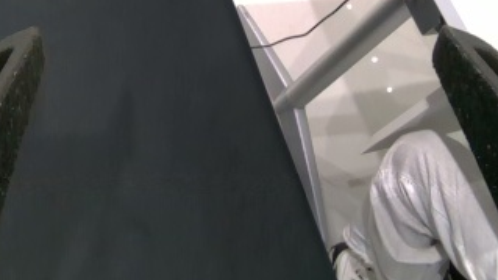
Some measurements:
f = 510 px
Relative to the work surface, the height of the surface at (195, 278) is zero millimetres.
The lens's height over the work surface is four hundred six millimetres.
